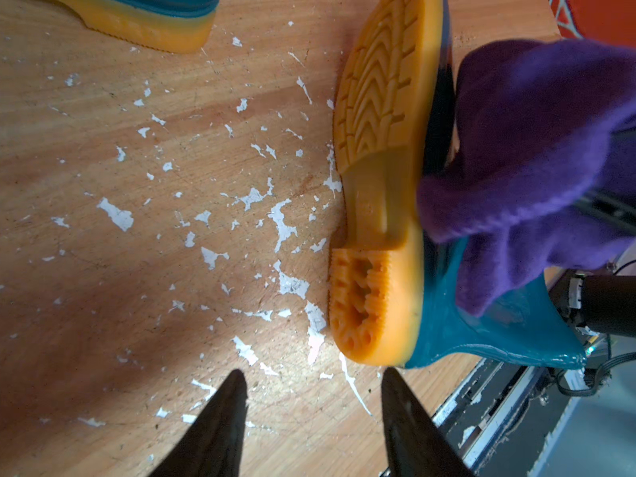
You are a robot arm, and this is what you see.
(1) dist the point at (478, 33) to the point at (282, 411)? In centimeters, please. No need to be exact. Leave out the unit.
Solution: 42
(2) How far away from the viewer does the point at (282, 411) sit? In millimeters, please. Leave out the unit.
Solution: 174
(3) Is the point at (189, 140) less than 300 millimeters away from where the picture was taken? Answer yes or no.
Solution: yes
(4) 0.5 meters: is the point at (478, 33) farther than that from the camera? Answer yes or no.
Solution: no
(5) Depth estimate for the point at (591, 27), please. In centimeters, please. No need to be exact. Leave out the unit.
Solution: 45
